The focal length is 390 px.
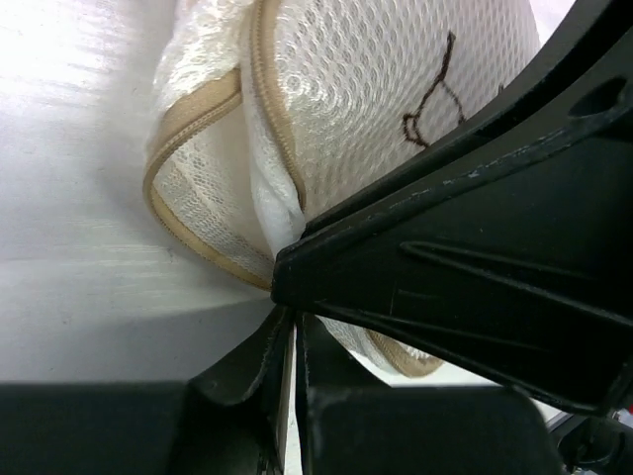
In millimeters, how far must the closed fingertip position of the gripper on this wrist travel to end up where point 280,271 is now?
54

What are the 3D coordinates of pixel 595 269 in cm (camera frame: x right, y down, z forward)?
(5.5, 0.6, 7.7)

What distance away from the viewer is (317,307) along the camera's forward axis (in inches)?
3.78

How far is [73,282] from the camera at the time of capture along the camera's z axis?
105mm

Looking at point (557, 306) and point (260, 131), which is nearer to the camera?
point (557, 306)

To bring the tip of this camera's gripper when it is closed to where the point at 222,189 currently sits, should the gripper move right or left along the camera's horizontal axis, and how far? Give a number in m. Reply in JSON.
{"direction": "left", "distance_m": 0.023}

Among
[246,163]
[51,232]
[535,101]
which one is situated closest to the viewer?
[535,101]

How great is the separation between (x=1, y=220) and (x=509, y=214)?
0.12 m

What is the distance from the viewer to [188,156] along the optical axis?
112mm

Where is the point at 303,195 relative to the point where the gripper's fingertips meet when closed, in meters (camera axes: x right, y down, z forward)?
(0.002, -0.038, -0.031)

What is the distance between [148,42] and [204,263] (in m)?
0.07

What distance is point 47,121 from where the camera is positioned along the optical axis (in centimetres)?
9.4

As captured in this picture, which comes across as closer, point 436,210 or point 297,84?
point 436,210

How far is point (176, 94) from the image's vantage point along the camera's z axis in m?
0.10

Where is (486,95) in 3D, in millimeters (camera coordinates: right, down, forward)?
(59, -52, 138)

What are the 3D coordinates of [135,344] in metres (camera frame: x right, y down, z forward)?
(-0.058, 0.032, 0.119)

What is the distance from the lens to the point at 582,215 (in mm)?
73

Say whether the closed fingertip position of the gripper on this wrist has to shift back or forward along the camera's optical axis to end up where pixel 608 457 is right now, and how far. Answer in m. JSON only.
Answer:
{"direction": "forward", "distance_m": 0.254}

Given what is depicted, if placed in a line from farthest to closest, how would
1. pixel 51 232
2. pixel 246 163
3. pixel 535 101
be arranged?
pixel 246 163 → pixel 51 232 → pixel 535 101

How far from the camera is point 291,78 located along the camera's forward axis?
10.6 centimetres

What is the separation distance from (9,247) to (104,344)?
1.45 inches

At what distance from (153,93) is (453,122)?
0.10 metres

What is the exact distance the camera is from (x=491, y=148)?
0.08 metres

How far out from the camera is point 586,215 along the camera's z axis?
73 millimetres

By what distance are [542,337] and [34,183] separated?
126 millimetres

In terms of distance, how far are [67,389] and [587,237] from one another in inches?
3.37
